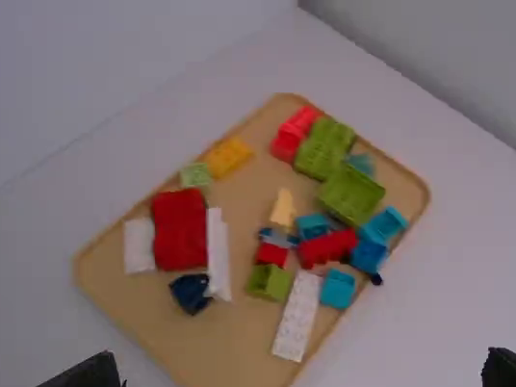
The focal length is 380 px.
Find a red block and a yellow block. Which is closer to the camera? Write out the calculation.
Red block: at (269, 254), depth ≈ 40.9 cm
Yellow block: at (232, 153), depth ≈ 47.7 cm
Depths: 40.9 < 47.7
Answer: red block
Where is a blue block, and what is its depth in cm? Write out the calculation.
Position in the image: (339, 284)
Edges: (333, 306), (344, 272)
Apparent size = sqrt((344 - 333)^2 + (306 - 272)^2) = 36 px
True size ≈ 3.9 cm
Distance = focal length * true size / apparent size = 380 * 3.9 / 36 = 41.2 cm
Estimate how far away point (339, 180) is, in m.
0.456
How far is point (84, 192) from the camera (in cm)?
45.2
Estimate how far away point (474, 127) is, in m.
0.575
